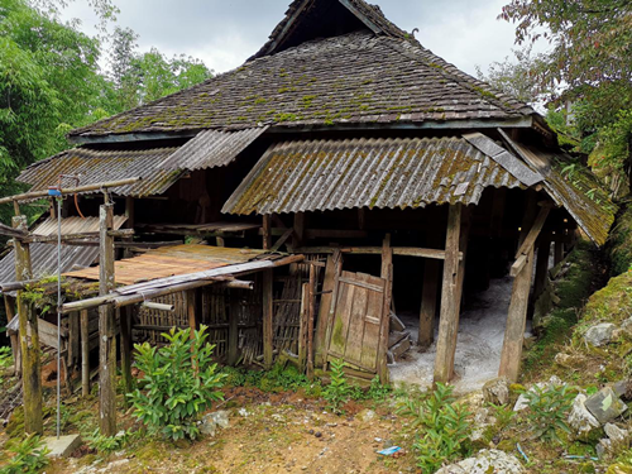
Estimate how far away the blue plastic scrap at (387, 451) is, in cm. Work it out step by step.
Edges: (379, 454), (400, 447)
Physical size ≈ 29.1 cm
Size in the image = √((400 − 379)² + (454 − 447)²) = 22 px
Focal length ≈ 380 px
Depth = focal length × physical size / size in the image = 380 × 29.1 / 22 = 502.6 cm
